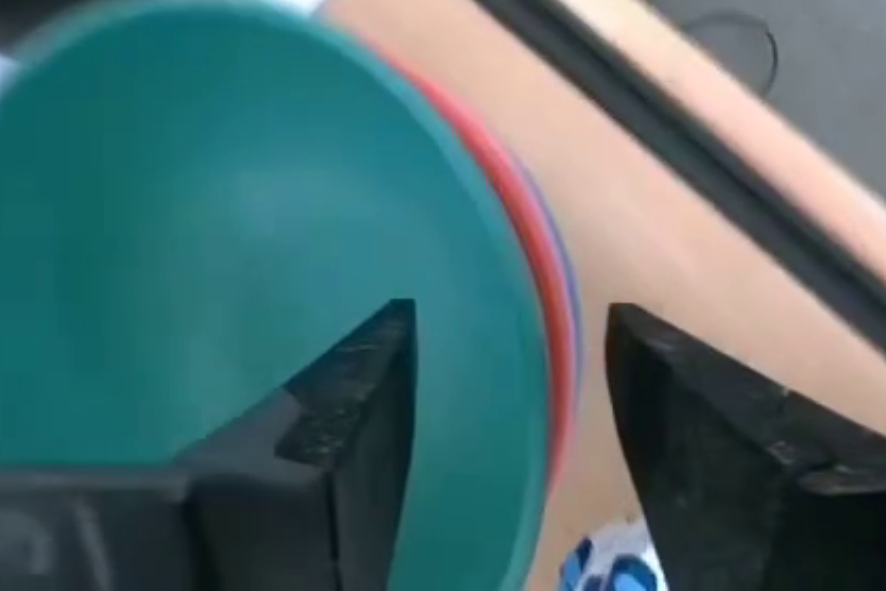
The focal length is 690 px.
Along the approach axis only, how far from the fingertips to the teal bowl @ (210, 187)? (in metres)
Along where the gripper points, the separation between its tips and the teal bowl @ (210, 187) is 0.085 m.
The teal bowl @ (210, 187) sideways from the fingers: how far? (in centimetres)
The sideways correction needed to align the end effector with the teal bowl @ (210, 187) is 7.6 cm left.
